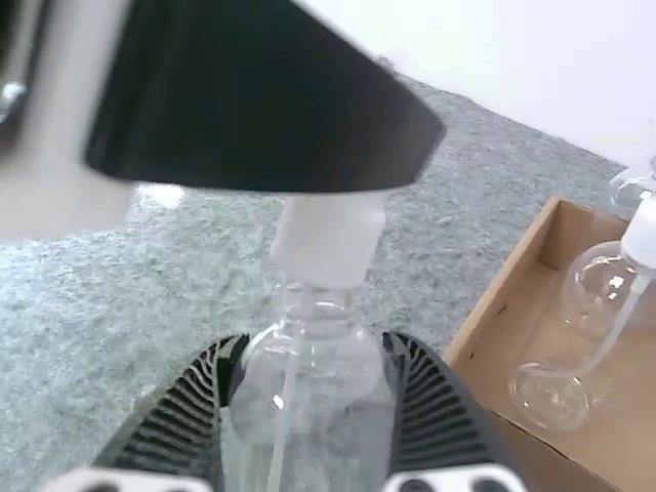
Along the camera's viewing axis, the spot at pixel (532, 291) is 29cm out.
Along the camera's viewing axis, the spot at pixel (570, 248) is 29cm out.
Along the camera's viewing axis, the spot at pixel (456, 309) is 27cm out.
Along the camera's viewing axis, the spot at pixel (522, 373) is 25cm out.
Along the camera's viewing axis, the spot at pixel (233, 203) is 33cm out.
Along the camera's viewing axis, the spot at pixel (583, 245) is 29cm out.
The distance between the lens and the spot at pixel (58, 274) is 28cm.
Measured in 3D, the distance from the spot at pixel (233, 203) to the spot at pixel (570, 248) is 23cm.
